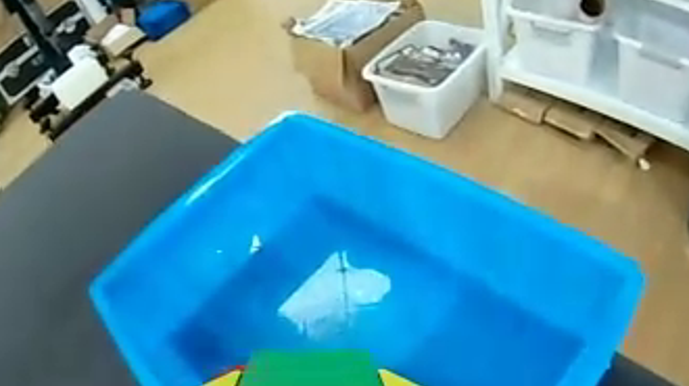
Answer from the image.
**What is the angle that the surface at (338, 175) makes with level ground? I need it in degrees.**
86 deg

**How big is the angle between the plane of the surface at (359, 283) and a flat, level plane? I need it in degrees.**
2 deg

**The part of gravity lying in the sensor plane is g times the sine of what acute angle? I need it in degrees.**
44 deg

